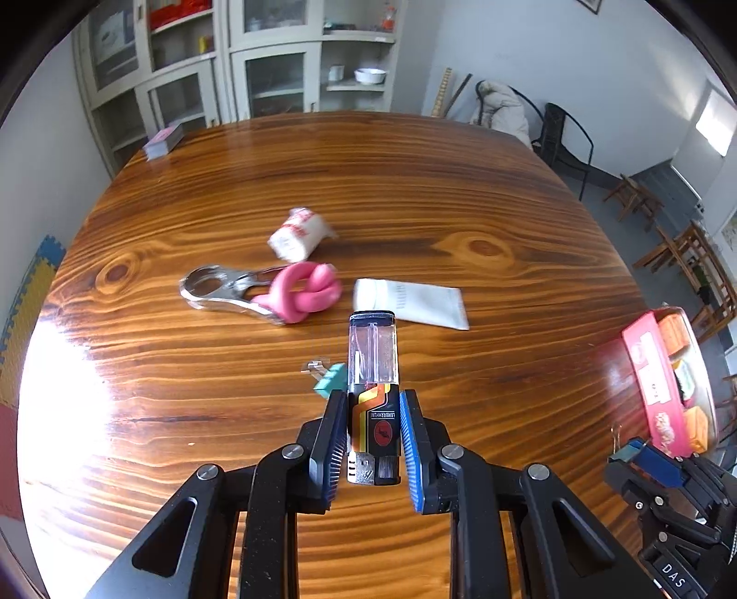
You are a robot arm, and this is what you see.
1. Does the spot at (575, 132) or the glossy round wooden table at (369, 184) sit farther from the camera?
Of the spot at (575, 132) and the glossy round wooden table at (369, 184), the camera is farther from the spot at (575, 132).
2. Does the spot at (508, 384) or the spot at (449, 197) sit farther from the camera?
Of the spot at (508, 384) and the spot at (449, 197), the camera is farther from the spot at (449, 197).
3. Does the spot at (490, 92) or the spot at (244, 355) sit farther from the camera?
Of the spot at (490, 92) and the spot at (244, 355), the camera is farther from the spot at (490, 92).
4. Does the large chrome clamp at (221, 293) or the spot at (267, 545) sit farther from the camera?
Of the large chrome clamp at (221, 293) and the spot at (267, 545), the camera is farther from the large chrome clamp at (221, 293).
